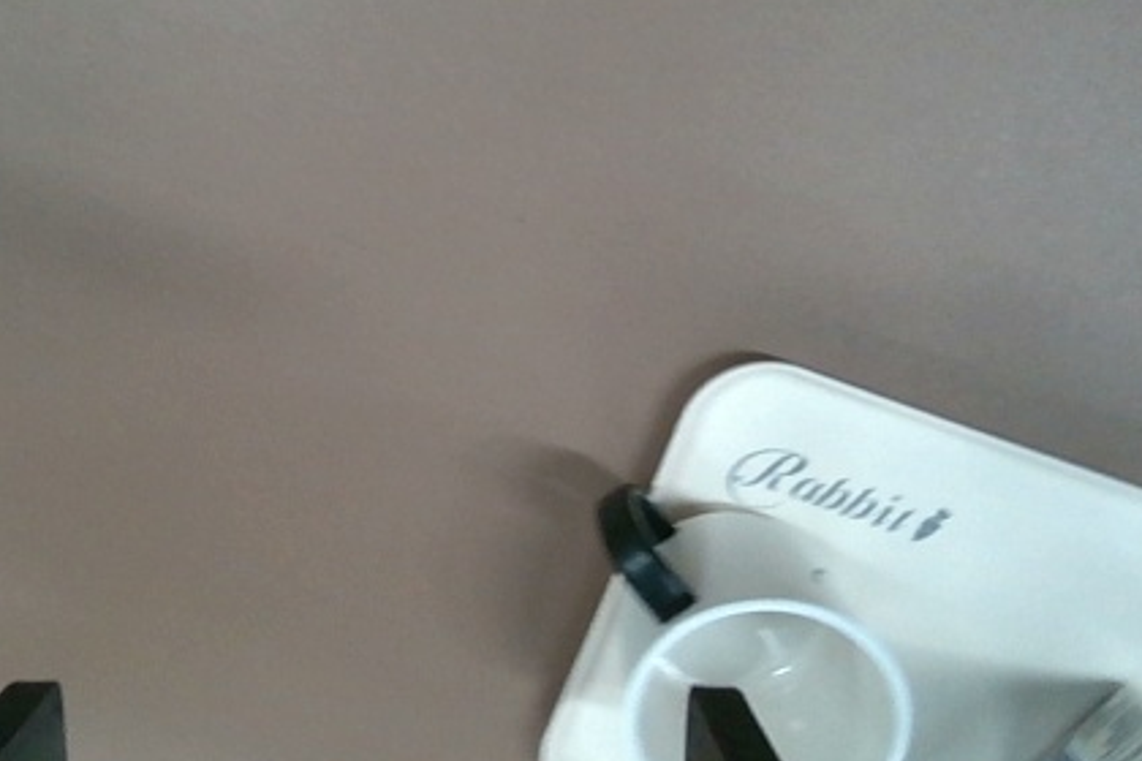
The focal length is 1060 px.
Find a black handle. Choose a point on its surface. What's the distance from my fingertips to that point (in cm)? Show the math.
Where the fingertips would meet: pixel (375, 744), depth ≈ 16.4 cm
Black handle: pixel (629, 517), depth ≈ 37.2 cm
Ahead = object depth − fingertip depth = 37.2 − 16.4 = 20.8 cm
Right of the fingertips ≈ 7.7 cm
Down from the fingertips ≈ -0.2 cm
Straight-line distance = √(ahead² + right² + down²) = √(20.8² + 7.7² + (-0.2)²) = 22.2 cm
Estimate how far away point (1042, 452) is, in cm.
40.9
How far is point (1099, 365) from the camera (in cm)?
39.9
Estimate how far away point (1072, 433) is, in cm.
40.6
